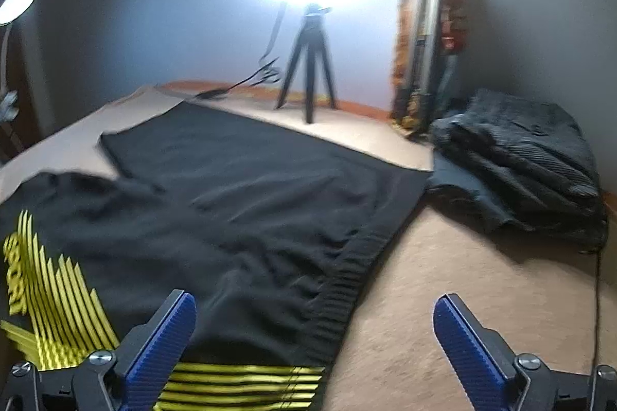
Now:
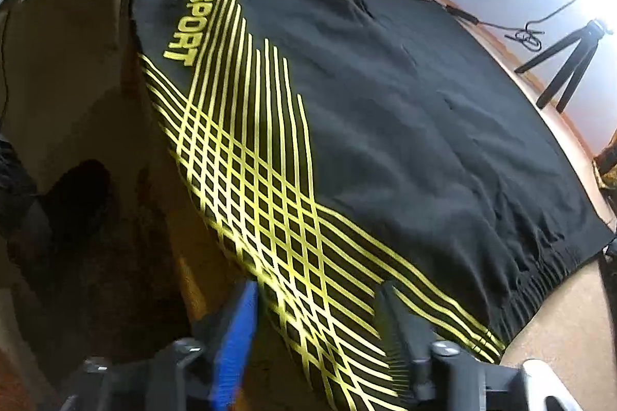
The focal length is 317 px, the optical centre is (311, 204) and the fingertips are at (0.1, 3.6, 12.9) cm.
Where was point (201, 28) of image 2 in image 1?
[20, 273]
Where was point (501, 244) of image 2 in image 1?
[277, 294]
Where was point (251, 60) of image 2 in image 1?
[55, 284]
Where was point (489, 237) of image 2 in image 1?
[258, 300]
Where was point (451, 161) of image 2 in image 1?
[214, 258]
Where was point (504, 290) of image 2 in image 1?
[293, 330]
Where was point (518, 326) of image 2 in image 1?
[333, 343]
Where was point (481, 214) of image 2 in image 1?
[249, 285]
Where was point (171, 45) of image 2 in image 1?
[10, 300]
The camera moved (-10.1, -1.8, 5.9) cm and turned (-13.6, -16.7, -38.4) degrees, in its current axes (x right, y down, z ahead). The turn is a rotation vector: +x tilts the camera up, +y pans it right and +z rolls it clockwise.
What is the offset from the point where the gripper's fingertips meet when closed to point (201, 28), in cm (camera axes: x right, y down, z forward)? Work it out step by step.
In image 1: (20, 273)
Lens distortion: too large to triangulate
Estimated depth ~ 21.6 cm
Right of the camera ~ -9.0 cm
Down from the camera ~ -14.3 cm
Offset = (right, down, depth) - fingertips = (-9.0, -14.3, 21.6) - (0.1, 3.6, 12.9) = (-9.1, -17.9, 8.7) cm
Is that point where the fingertips would close? no
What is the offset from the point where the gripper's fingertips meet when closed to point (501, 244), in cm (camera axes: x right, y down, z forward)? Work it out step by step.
In image 1: (277, 294)
Lens distortion: too large to triangulate
Estimated depth ~ 17.5 cm
Right of the camera ~ 12.1 cm
Down from the camera ~ 2.5 cm
Offset = (right, down, depth) - fingertips = (12.1, 2.5, 17.5) - (0.1, 3.6, 12.9) = (12.0, -1.1, 4.6) cm
Is that point where the fingertips would close? no
